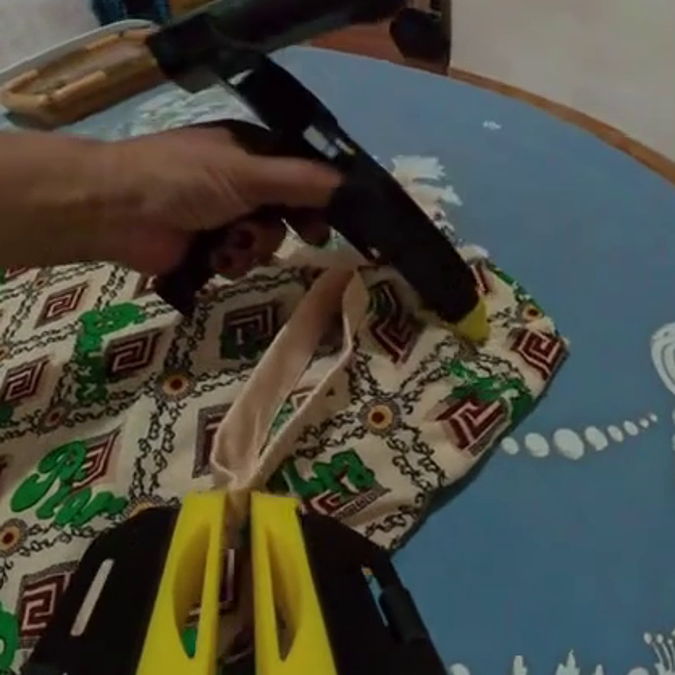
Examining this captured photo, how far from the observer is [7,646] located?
0.173 m

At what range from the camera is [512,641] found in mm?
199

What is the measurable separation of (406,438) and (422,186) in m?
0.330

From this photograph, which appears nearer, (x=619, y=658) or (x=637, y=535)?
(x=619, y=658)

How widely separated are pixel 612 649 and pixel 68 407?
0.403 m

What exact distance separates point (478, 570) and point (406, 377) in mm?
135

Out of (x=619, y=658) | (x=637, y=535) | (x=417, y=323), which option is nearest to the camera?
(x=619, y=658)

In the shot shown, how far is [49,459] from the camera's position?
272 mm

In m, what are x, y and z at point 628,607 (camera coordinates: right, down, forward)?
(0.184, 0.137, 0.213)

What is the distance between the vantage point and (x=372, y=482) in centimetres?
25.7

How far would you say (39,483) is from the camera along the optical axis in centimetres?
25.7

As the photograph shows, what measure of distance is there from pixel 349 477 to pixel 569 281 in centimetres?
28.9

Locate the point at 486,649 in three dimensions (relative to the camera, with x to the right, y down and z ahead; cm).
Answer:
(8.8, 15.3, 19.6)

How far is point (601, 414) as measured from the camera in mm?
310

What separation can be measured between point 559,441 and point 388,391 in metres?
0.122

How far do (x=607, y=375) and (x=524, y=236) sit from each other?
17.2cm

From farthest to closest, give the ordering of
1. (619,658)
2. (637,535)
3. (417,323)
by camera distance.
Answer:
1. (417,323)
2. (637,535)
3. (619,658)

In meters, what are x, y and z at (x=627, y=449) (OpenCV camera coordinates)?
(0.208, 0.060, 0.290)

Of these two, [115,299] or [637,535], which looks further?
[115,299]

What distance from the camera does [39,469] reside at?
0.871ft

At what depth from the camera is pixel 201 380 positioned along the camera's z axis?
12.54 inches

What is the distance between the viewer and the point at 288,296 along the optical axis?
38.1 centimetres

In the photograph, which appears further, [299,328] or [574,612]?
[299,328]
